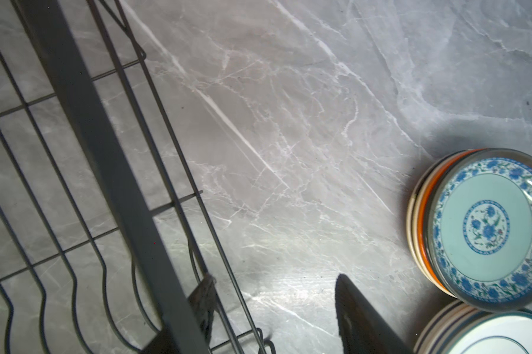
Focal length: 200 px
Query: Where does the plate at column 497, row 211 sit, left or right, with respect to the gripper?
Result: Right.
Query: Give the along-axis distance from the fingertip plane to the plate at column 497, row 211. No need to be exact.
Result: 0.11 m.
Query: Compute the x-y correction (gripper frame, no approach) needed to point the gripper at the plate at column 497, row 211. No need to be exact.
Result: Right: 0.24 m, down: 0.04 m.
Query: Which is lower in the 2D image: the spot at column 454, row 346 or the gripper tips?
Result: The spot at column 454, row 346.
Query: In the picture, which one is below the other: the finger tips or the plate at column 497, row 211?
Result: The finger tips.
